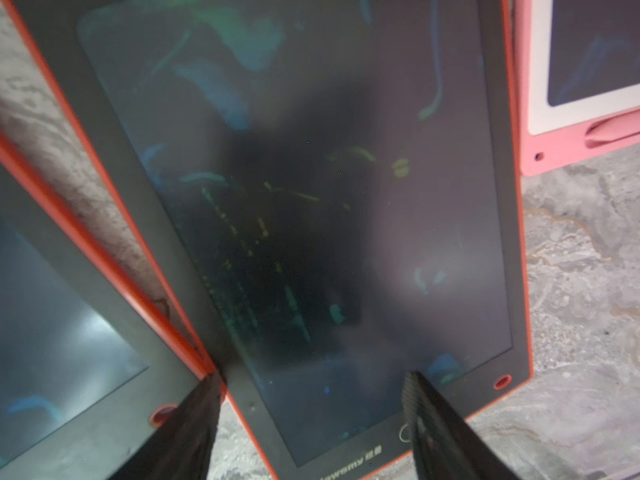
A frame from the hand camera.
- How much is the distance from pixel (495, 136) to pixel (560, 189)?
(A) 8.3 cm
(B) 5.1 cm
- B
- What's the camera depth reading for pixel (495, 136)?
(A) 10.9 cm
(B) 22.7 cm
- A
- Tell me: pixel (201, 306) or pixel (593, 116), which is nearer the camera?
(A) pixel (593, 116)
(B) pixel (201, 306)
- B
- What's the as-the-crow-flies distance from pixel (405, 349) to pixel (126, 315)?
(A) 19.7 cm
(B) 34.4 cm
(C) 60.1 cm
(D) 11.3 cm
- D
- Please tell me the depth of pixel (308, 191) as seen from the camera.
(A) 17.2 cm
(B) 9.4 cm
- B
- Would you say pixel (126, 315) or pixel (405, 349) is farther from the camera?
(A) pixel (126, 315)
(B) pixel (405, 349)
- B
